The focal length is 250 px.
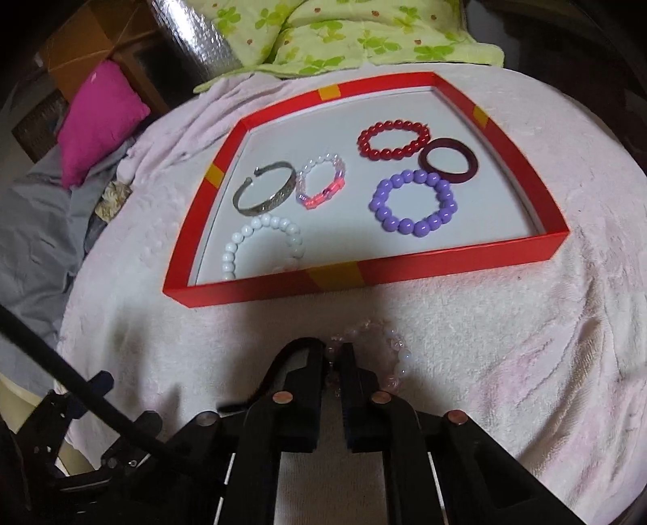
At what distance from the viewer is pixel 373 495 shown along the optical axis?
0.292 feet

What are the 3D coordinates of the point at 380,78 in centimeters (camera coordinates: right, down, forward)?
(6.4, -25.4, 22.3)

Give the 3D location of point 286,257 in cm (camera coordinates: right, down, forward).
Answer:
(-2.7, -1.9, 16.4)

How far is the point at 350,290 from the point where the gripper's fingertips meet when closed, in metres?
0.037

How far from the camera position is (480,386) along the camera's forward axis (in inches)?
3.86

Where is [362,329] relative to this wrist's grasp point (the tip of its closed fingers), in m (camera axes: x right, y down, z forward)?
(0.017, -0.013, 0.001)

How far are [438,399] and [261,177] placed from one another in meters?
0.229

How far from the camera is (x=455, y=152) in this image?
0.164m

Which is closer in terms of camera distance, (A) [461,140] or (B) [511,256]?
(B) [511,256]

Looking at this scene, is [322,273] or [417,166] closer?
[322,273]

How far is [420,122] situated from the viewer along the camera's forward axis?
178mm

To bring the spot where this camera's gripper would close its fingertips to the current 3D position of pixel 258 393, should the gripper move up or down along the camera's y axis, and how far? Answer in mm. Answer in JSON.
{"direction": "down", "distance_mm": 26}

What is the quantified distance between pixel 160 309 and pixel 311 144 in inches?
8.43

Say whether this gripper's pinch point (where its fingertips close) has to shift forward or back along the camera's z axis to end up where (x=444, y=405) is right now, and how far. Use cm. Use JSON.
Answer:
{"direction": "back", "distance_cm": 2.9}

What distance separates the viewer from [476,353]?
0.106 meters

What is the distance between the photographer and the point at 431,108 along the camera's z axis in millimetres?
202

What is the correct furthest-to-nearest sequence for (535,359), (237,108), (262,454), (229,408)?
(237,108)
(229,408)
(535,359)
(262,454)

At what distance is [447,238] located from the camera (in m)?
0.135

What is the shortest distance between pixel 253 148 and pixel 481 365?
0.307m

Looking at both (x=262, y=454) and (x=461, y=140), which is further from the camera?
(x=461, y=140)

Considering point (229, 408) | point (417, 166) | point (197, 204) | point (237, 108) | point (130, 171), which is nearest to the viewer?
point (229, 408)

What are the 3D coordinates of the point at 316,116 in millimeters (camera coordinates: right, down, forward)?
(-13, -202, 249)

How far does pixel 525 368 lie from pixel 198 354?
0.205 meters

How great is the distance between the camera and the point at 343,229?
160mm

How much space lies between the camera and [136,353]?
177mm

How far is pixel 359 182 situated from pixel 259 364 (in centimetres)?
14.4

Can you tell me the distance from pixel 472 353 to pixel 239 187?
0.781ft
